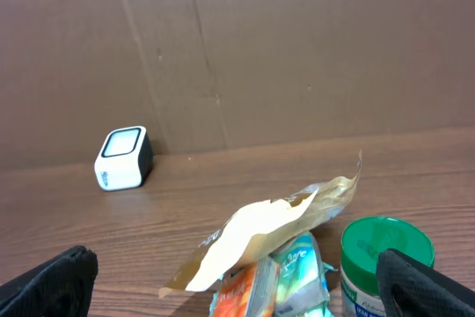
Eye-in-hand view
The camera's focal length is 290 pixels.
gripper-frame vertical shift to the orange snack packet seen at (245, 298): 11 cm down
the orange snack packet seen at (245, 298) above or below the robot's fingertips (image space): below
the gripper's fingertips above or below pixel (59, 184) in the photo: below
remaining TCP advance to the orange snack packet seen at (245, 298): 8 cm
